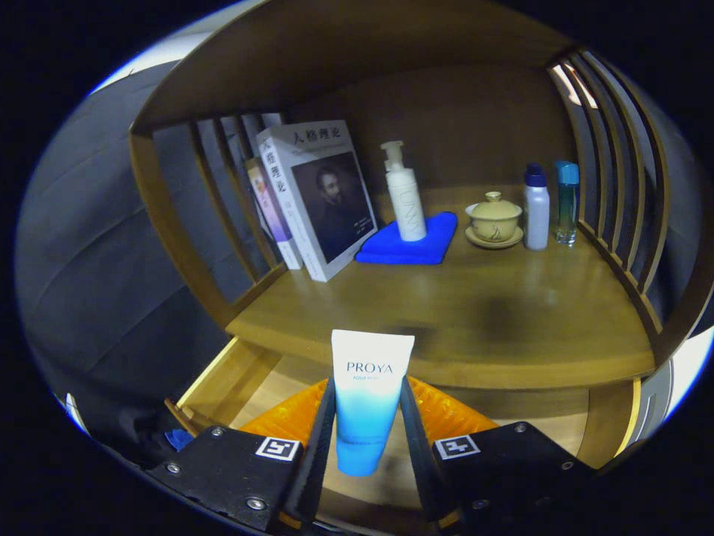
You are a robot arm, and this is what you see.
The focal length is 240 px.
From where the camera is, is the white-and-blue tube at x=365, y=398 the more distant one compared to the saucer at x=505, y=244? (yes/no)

No

